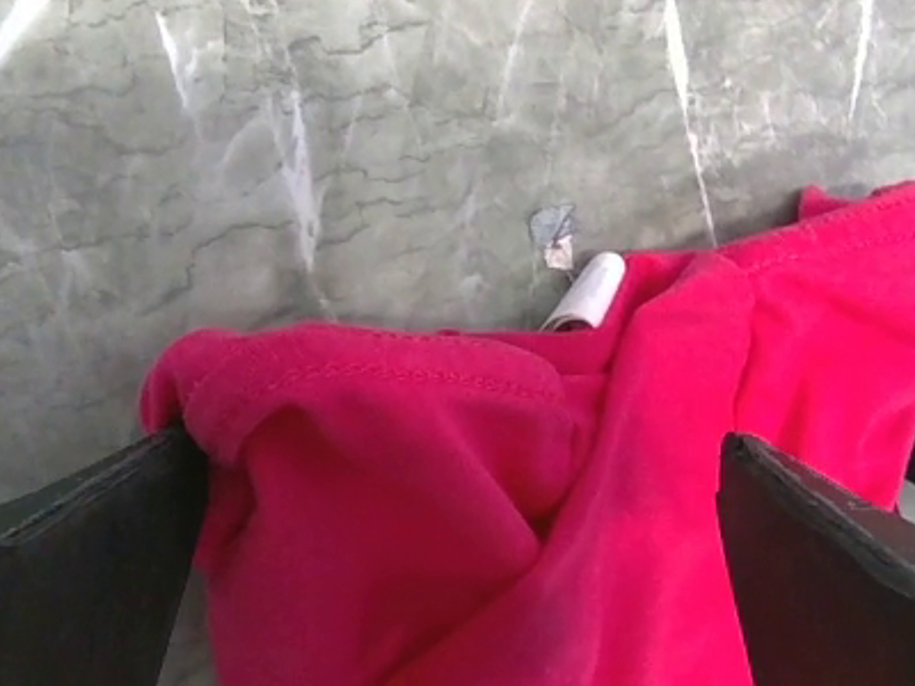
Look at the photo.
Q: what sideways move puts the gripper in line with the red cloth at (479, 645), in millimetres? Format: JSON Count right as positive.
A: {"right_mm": 4}
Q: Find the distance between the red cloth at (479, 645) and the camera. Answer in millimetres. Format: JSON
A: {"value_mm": 157}
